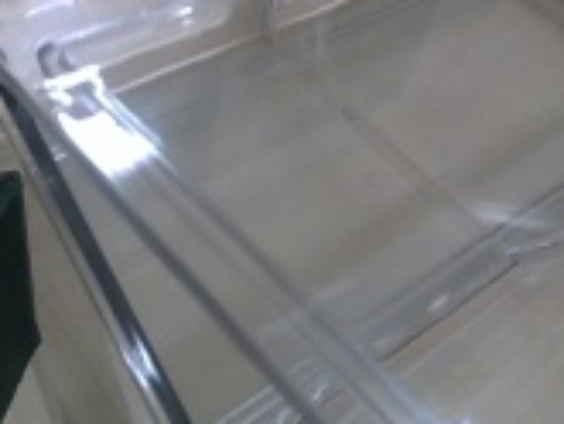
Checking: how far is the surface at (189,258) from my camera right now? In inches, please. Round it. 8 in
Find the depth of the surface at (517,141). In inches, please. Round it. 10 in
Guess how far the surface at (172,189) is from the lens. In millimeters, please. 220 mm
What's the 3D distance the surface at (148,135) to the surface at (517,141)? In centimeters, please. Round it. 12 cm
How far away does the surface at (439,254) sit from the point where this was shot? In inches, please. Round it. 9 in
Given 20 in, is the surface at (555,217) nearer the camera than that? Yes
